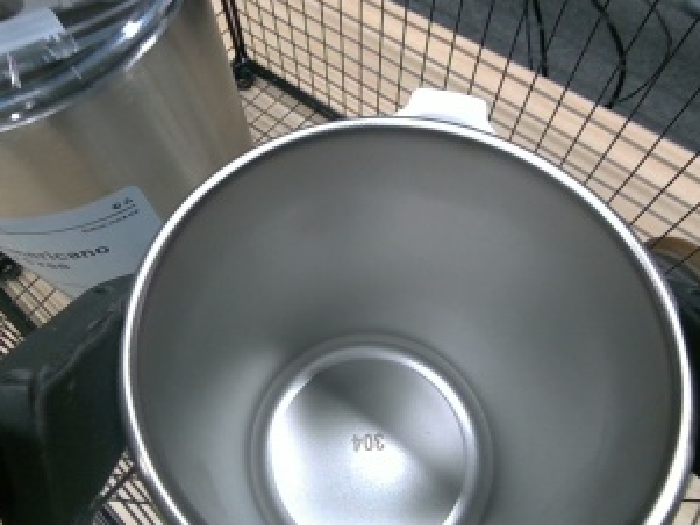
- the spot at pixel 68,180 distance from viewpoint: 10.5 cm
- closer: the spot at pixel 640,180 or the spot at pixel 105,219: the spot at pixel 105,219
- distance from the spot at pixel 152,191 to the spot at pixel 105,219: 1.3 cm
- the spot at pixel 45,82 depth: 9.2 cm
